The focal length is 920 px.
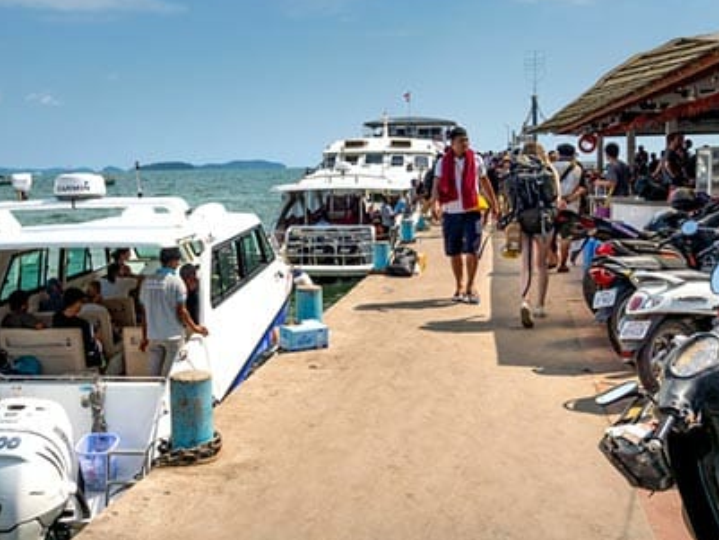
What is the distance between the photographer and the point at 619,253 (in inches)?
329

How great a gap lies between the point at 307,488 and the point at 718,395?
8.63ft

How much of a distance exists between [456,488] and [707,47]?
16.7 feet

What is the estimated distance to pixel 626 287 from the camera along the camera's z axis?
7.68 m

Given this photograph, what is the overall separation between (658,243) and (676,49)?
176 cm

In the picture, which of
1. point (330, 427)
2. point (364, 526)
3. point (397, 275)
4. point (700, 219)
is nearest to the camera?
point (364, 526)

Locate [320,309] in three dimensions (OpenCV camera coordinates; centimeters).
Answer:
(-40, 40, 939)

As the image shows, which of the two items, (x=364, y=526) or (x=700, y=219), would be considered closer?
(x=364, y=526)

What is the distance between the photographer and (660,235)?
29.5ft

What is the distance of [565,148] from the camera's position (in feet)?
42.6

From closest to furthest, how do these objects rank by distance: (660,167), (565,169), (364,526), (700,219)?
(364,526) < (700,219) < (565,169) < (660,167)

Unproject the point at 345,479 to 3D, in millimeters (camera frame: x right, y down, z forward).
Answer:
(-84, 1192, 5284)

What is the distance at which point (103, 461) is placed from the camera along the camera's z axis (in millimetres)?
5397

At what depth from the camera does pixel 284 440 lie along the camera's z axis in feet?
19.8

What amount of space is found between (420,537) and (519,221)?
5.37 meters

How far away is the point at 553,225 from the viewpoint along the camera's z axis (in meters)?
9.26

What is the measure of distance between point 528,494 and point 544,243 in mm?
4687

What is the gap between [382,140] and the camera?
27032mm

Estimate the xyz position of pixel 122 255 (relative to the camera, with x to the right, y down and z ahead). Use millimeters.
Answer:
(-2247, -135, 8654)

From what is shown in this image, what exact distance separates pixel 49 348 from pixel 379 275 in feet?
27.6

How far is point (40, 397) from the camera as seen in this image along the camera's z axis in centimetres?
589

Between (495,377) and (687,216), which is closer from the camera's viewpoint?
(495,377)

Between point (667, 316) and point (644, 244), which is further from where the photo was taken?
point (644, 244)
